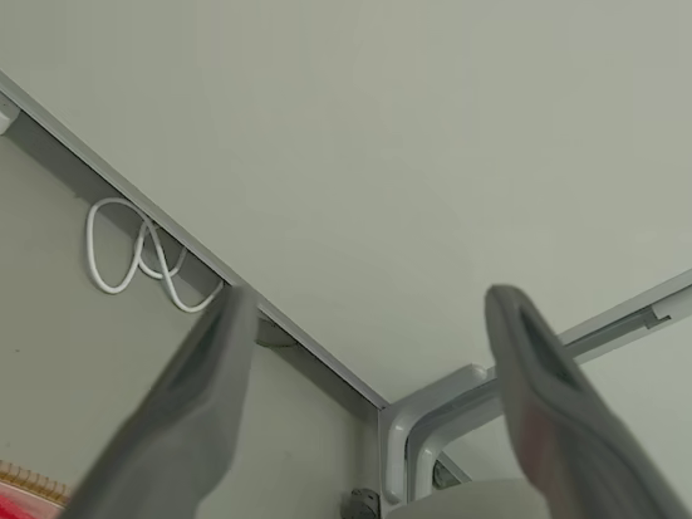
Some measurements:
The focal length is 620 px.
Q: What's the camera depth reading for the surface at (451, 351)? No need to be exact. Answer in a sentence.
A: I'd estimate 885 millimetres.
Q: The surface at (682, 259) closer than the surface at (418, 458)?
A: Yes.
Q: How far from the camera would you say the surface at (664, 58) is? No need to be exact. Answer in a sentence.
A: It's about 609 millimetres away.
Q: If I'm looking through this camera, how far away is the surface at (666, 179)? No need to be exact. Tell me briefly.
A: About 691 millimetres from the camera.
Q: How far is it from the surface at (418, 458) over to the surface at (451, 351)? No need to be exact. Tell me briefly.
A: 199 millimetres
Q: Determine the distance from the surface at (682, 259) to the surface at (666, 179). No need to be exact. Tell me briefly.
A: Roughly 129 millimetres.
